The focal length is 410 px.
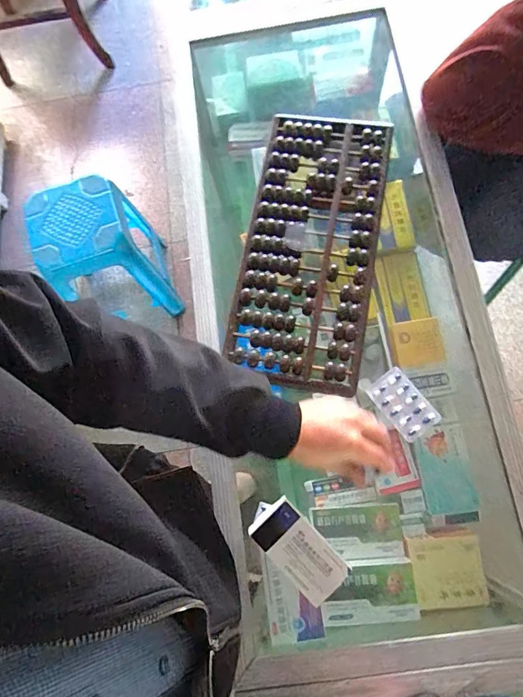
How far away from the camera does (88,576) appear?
18.5cm

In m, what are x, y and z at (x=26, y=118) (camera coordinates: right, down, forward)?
(-0.991, -0.967, 1.818)

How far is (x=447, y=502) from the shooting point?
636 mm

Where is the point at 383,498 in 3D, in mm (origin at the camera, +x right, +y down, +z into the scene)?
(205, 252, 664)

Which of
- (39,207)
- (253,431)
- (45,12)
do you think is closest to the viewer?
(253,431)

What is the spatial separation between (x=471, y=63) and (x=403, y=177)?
27.0 centimetres

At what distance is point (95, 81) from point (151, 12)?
1.290 feet

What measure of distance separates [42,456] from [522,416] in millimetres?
1477

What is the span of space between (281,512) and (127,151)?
1680mm

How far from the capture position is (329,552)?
0.455 m

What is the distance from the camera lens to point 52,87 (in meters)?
1.792

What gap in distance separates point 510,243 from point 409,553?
2.340 ft

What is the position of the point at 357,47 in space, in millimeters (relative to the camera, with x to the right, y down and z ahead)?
(201, -621, 886)

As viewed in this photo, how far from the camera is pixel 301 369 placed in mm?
523

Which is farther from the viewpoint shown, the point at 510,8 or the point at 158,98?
the point at 158,98

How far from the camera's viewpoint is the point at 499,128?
621 mm

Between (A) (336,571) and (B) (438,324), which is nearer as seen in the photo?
(A) (336,571)

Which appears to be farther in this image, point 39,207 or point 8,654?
point 39,207

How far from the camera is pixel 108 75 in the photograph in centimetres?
180.5

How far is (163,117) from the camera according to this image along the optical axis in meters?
1.759

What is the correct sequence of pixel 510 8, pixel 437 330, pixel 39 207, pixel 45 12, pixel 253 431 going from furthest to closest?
1. pixel 45 12
2. pixel 39 207
3. pixel 437 330
4. pixel 510 8
5. pixel 253 431

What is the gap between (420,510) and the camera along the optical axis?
2.111 ft

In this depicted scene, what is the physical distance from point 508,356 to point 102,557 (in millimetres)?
1470
